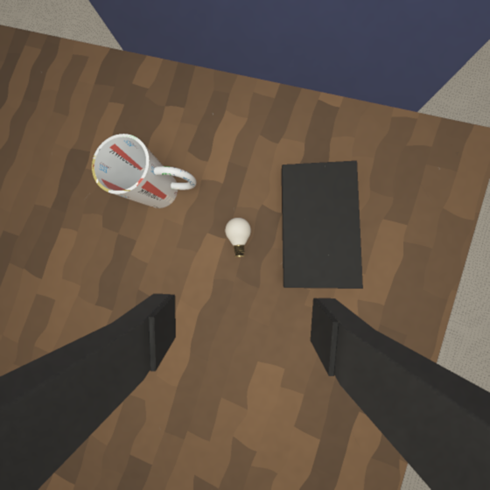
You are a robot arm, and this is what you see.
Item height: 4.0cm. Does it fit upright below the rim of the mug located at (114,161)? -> Yes
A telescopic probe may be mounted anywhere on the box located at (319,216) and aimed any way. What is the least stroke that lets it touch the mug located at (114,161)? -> 12.2cm
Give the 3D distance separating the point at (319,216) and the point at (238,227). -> 11.4cm
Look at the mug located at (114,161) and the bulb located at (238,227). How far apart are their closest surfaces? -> 7.0cm
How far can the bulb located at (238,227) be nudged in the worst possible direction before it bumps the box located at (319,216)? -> 4.6cm
